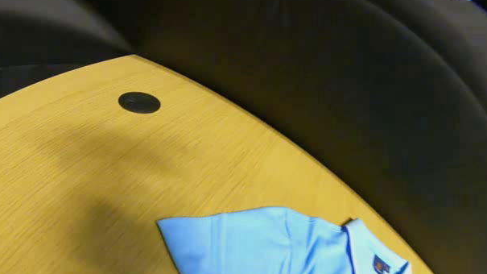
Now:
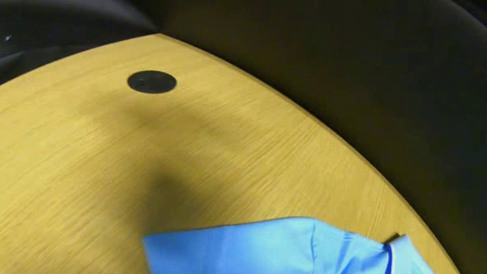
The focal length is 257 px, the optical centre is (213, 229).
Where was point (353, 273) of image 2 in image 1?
[321, 248]
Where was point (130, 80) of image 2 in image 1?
[120, 100]
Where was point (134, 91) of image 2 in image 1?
[125, 111]
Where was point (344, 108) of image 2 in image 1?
[298, 120]
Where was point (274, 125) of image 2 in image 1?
[242, 137]
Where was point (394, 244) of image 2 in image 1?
[349, 226]
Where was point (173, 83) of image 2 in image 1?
[157, 104]
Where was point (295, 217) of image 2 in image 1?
[271, 206]
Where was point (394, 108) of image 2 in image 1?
[340, 117]
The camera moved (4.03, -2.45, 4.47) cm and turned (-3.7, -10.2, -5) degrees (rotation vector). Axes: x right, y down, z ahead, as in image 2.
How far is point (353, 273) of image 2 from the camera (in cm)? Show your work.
Same point in image 1: (321, 248)
Lens distortion: too large to triangulate
Depth by eye ≈ 20.2 cm
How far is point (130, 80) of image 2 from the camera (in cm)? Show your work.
Same point in image 1: (120, 100)
Lens distortion: too large to triangulate
Depth by eye ≈ 22.0 cm
